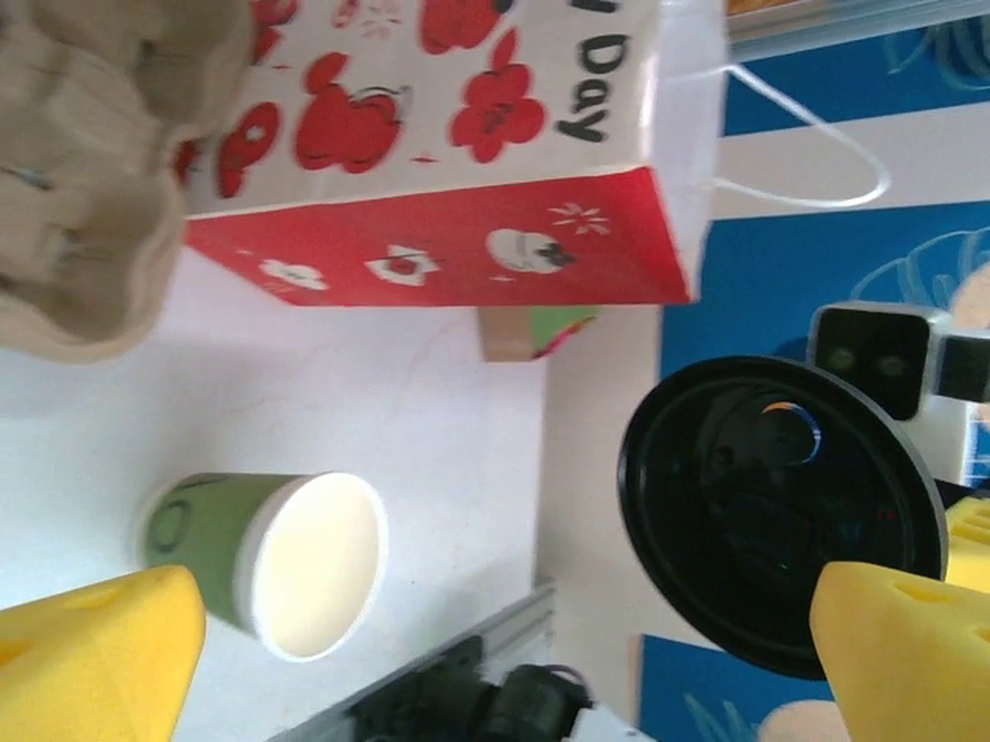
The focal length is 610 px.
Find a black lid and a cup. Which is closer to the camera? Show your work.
Black lid: at (764, 472), depth ≈ 17.8 cm
Cup: at (286, 552), depth ≈ 30.4 cm
Compare the depths: 17.8 < 30.4
Closer: black lid
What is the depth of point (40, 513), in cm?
27.8
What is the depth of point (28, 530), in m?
0.273
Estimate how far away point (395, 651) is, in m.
0.524
